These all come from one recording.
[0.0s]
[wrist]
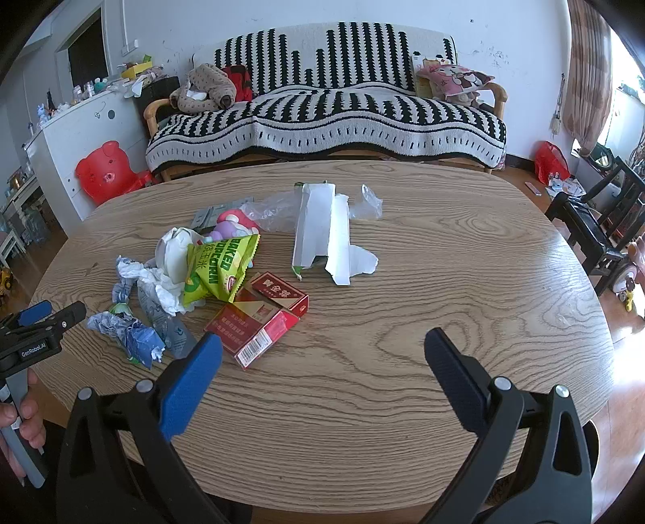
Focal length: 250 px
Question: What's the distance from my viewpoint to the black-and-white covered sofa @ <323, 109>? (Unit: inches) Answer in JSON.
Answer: {"result_in": 31.6}

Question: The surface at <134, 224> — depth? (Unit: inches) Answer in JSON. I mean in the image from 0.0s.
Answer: {"result_in": 15.5}

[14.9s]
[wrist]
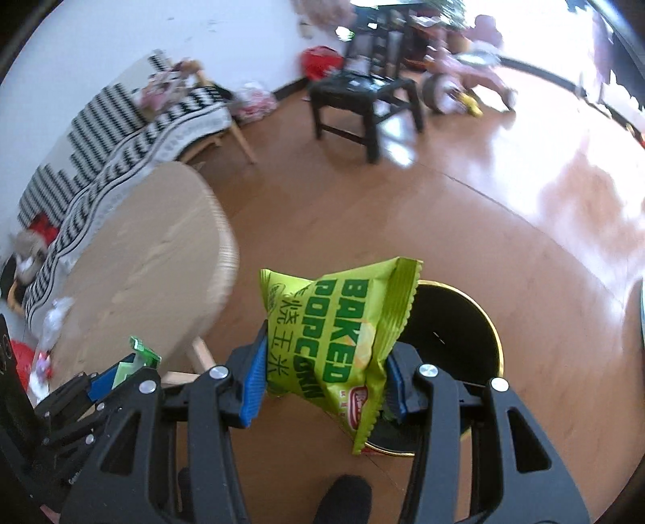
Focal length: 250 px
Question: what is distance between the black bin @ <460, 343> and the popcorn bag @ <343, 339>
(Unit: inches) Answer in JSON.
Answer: {"result_in": 15.6}

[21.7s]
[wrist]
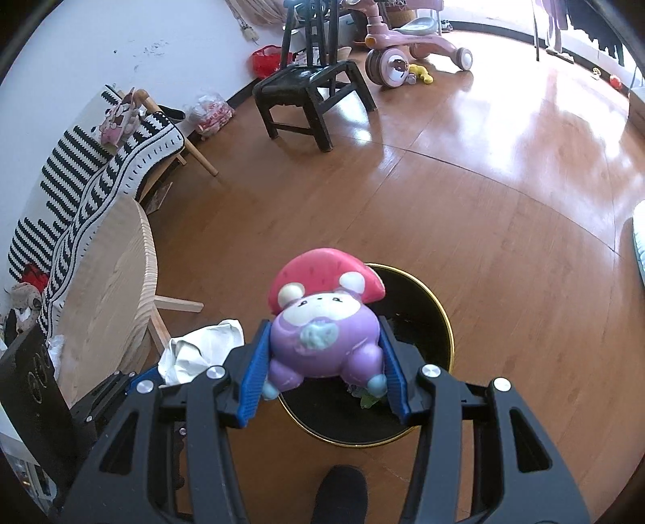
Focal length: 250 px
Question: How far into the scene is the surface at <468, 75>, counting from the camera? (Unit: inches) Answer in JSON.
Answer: {"result_in": 34.4}

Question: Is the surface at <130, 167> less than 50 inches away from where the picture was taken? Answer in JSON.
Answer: {"result": true}

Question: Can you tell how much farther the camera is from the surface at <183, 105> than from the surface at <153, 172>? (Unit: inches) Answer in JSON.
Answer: {"result_in": 19.1}

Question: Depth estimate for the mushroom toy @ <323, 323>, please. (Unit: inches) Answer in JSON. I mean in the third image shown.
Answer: {"result_in": 3.8}

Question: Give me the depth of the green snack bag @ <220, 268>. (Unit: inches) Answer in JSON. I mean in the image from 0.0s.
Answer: {"result_in": 8.6}

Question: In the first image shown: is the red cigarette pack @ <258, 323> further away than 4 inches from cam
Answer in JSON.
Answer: {"result": true}

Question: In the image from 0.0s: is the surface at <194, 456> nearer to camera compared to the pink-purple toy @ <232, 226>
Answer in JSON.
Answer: {"result": true}

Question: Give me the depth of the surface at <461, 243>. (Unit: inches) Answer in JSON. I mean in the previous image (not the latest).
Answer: {"result_in": 24.4}

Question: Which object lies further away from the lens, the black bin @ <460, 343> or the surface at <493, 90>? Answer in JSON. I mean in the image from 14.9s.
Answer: {"result": "surface at <493, 90>"}

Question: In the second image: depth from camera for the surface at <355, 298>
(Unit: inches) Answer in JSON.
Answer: {"result_in": 3.6}

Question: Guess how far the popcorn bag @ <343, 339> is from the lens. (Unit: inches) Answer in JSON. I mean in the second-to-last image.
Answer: {"result_in": 3.4}

